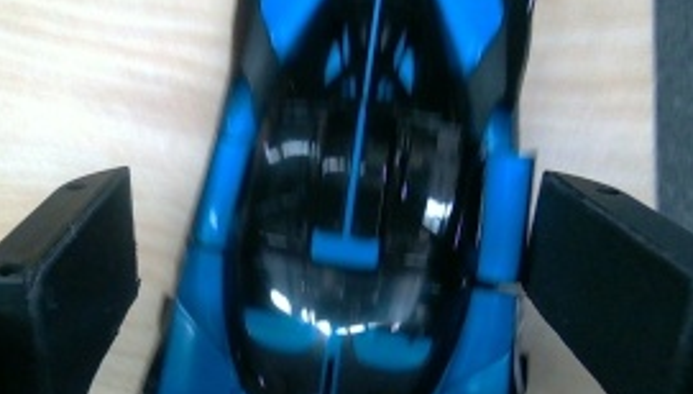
* **d_depth(point (686, 47), point (269, 292)):** 80.6cm
* **further back: point (494, 24) or point (591, 149):** Point (591, 149)
* **camera-to-blue toy car located at (361, 257) distance:** 8.4cm
* **point (157, 95) range from camera:** 14.5cm
